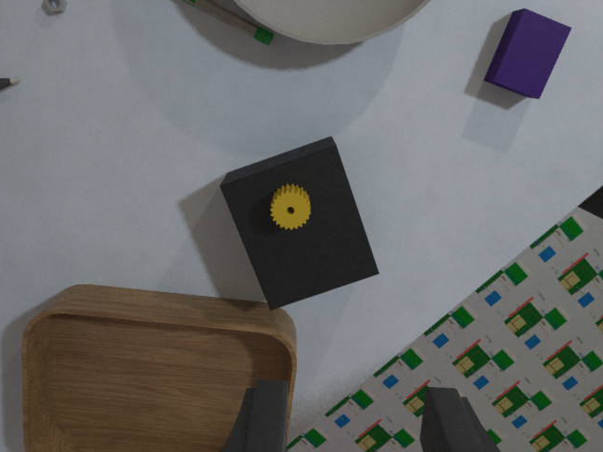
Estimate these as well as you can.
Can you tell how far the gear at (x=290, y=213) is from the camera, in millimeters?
It's roughly 394 mm from the lens.
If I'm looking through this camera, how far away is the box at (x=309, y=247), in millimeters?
Close to 423 mm.
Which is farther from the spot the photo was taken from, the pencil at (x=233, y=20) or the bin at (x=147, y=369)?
That would be the bin.
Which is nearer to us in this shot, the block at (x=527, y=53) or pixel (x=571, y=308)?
The block at (x=527, y=53) sits closer.
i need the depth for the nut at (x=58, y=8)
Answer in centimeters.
Roughly 41.8 cm.
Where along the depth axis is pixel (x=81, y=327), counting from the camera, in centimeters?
Close to 49.7 cm.
